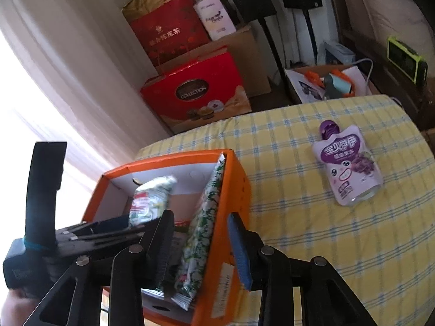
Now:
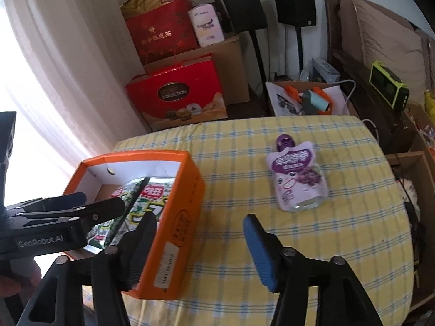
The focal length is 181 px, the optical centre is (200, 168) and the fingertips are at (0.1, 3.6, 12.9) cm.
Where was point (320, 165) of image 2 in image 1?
[369, 150]
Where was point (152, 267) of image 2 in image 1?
[209, 296]
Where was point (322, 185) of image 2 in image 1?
[376, 172]
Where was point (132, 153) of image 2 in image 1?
[161, 158]
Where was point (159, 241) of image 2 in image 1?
[214, 261]
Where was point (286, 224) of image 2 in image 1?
[345, 220]
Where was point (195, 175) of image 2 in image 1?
[242, 176]
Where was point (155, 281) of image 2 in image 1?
[212, 312]
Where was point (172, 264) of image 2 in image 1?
[228, 288]
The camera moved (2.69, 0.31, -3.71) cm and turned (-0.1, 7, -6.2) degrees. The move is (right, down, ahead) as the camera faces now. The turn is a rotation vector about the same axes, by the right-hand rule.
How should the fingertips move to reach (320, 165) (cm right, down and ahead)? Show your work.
In image 1: (369, 150)
Lens distortion: too large to triangulate
Estimated depth ≈ 23.4 cm
Right of the camera ≈ 18.6 cm
Down from the camera ≈ -0.4 cm
Offset = (right, down, depth) - fingertips = (18.6, -0.4, 23.4) - (0.1, 3.6, 12.9) = (18.5, -4.0, 10.5) cm
Between the fingers? no
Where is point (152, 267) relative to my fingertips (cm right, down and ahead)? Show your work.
In image 1: (209, 296)
Lens distortion: too large to triangulate
Estimated depth ≈ 14.4 cm
Right of the camera ≈ -4.3 cm
Down from the camera ≈ 9.1 cm
Offset = (right, down, depth) - fingertips = (-4.3, 9.1, 14.4) - (0.1, 3.6, 12.9) = (-4.4, 5.5, 1.5) cm
Between the fingers? no
